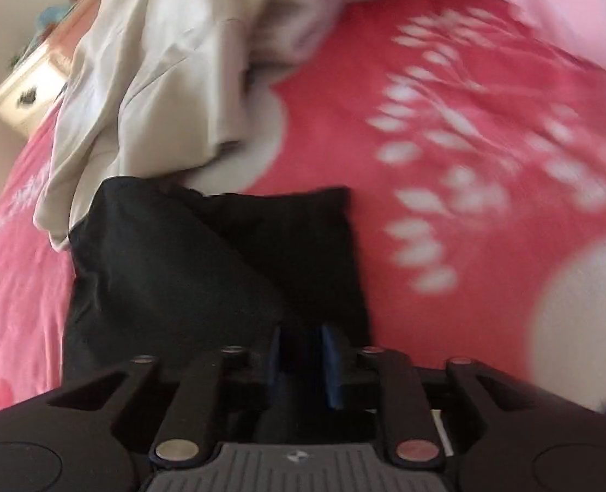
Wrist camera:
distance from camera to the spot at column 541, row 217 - 15.3 cm.
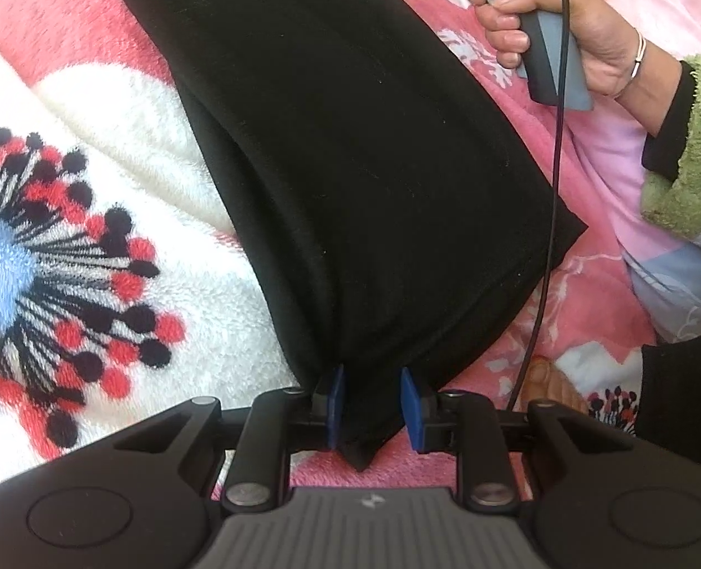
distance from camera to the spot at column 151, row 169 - 14.2 cm.
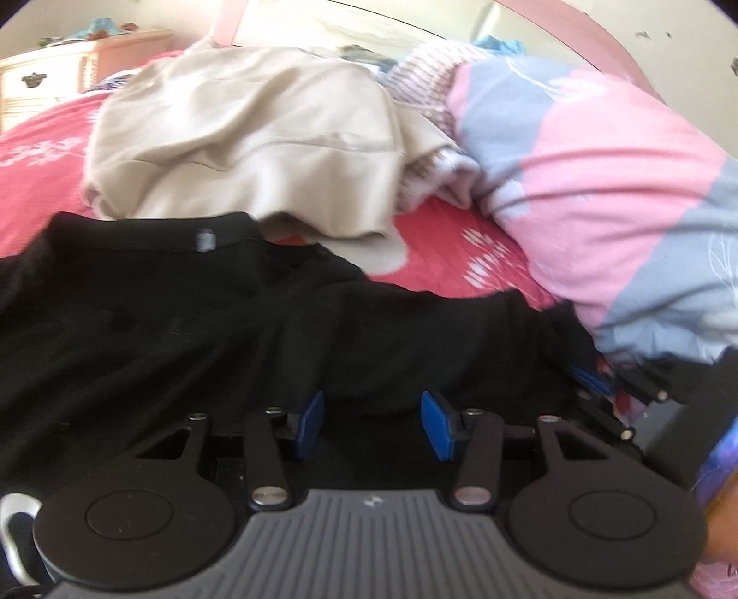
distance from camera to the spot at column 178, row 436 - 8.0 cm.
